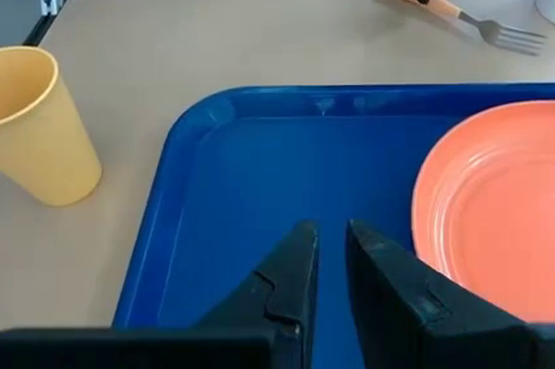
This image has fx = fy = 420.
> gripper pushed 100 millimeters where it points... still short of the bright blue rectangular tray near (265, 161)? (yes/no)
yes
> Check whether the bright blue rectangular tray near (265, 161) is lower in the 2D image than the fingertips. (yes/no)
No.
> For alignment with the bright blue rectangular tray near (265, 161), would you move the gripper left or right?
The bright blue rectangular tray near (265, 161)? left.
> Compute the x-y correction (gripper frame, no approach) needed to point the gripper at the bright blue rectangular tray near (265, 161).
The gripper should go 41 millimeters left and 61 millimeters down.
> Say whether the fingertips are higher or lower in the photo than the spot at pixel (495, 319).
The fingertips are higher in the photo.
